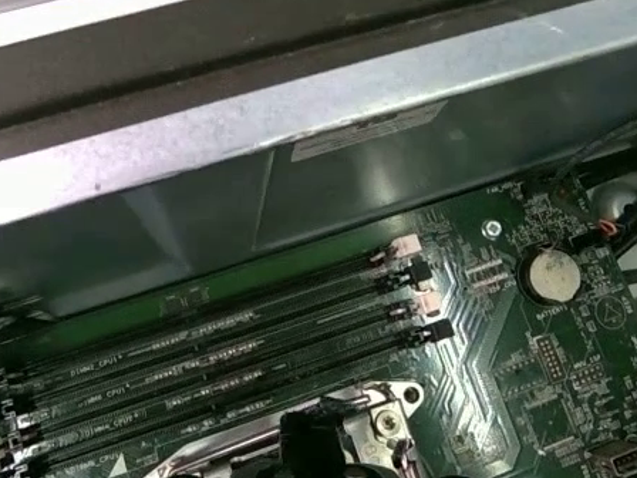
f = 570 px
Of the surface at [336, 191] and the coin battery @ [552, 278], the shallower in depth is the surface at [336, 191].
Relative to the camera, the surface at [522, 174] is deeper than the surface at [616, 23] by 15.4cm.
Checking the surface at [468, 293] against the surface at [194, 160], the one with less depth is the surface at [194, 160].
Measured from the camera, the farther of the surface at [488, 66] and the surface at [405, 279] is the surface at [405, 279].
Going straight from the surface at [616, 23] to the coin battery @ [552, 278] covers 16.2cm.
